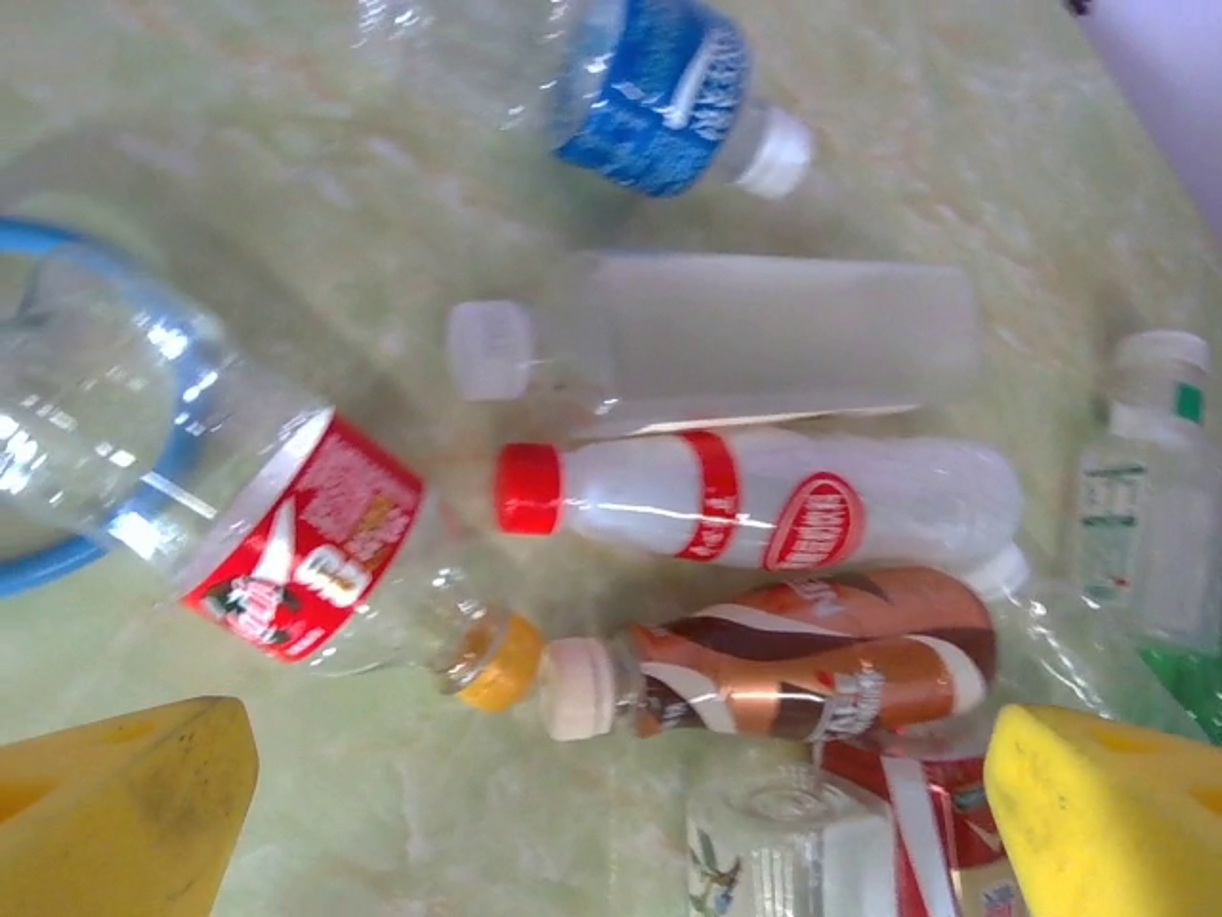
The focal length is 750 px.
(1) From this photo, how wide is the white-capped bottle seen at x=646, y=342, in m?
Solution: 0.056m
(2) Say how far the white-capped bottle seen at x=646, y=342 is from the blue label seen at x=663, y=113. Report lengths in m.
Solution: 0.075m
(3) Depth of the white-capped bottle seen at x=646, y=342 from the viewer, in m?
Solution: 0.229m
